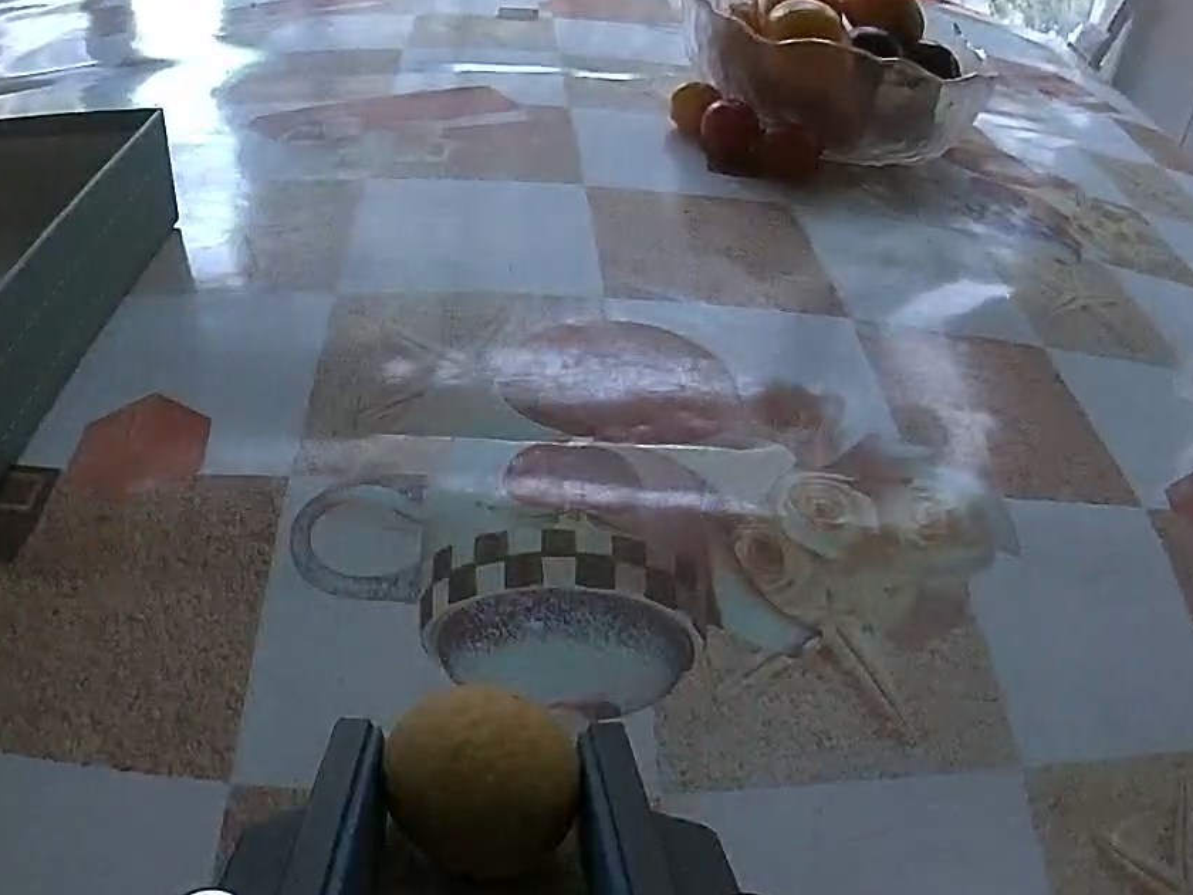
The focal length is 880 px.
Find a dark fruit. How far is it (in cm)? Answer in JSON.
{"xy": [729, 128], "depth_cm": 26.6}
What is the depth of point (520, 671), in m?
0.143
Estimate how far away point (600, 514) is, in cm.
16.5
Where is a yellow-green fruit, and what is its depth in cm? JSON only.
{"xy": [476, 763], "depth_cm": 10.8}
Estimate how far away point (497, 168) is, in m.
0.259
